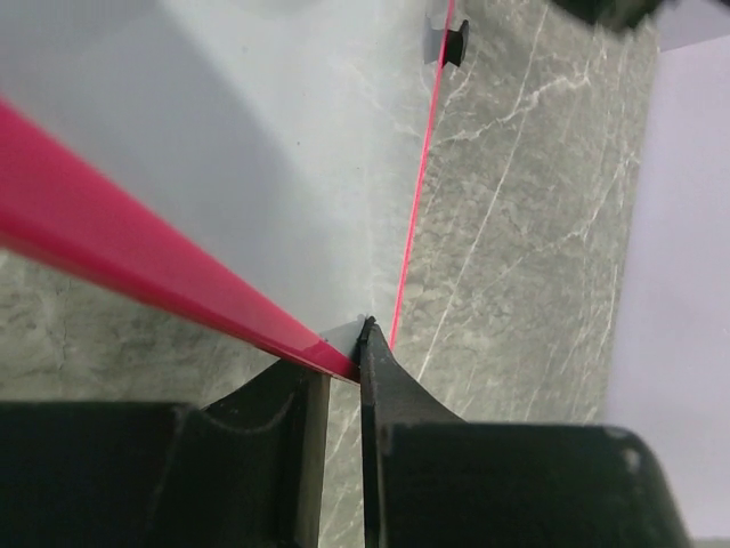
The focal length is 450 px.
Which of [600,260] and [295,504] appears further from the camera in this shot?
[600,260]

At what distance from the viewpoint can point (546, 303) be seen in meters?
0.532

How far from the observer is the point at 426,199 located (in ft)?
1.189

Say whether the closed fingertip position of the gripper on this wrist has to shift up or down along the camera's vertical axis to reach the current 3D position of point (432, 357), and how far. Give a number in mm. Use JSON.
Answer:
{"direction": "down", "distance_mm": 53}

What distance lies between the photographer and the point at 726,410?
63.9 centimetres

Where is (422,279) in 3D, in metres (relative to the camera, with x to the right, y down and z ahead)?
(0.049, 0.002, 0.368)

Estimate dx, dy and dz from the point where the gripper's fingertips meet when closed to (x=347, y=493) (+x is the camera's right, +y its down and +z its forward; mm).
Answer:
(-6, 144, 183)

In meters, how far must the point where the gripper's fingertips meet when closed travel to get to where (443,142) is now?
0.266

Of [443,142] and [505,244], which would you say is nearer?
[443,142]

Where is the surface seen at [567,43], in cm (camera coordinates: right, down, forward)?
(23.4, -26.7, 50.7)

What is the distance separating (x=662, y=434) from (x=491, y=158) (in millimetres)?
567

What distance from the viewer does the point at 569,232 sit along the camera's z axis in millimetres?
557

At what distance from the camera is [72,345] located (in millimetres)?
202

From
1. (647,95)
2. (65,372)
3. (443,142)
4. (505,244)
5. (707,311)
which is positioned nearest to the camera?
(65,372)

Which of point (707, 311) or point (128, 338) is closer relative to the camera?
point (128, 338)

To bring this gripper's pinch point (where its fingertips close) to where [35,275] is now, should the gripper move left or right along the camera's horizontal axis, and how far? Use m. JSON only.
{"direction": "left", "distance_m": 0.135}

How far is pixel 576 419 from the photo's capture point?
2.081 feet

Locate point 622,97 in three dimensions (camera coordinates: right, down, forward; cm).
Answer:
(37.6, -26.0, 64.1)

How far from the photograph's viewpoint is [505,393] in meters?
0.484

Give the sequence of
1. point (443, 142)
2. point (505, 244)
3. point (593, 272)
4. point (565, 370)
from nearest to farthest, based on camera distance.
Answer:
point (443, 142) < point (505, 244) < point (565, 370) < point (593, 272)

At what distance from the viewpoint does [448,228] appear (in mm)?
386

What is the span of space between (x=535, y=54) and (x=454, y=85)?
0.152 m

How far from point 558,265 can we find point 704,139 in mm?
406

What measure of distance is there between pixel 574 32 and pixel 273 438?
61.1 centimetres

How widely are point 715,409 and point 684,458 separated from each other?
0.288ft

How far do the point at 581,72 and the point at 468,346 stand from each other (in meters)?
0.376

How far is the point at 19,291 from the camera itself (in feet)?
0.615
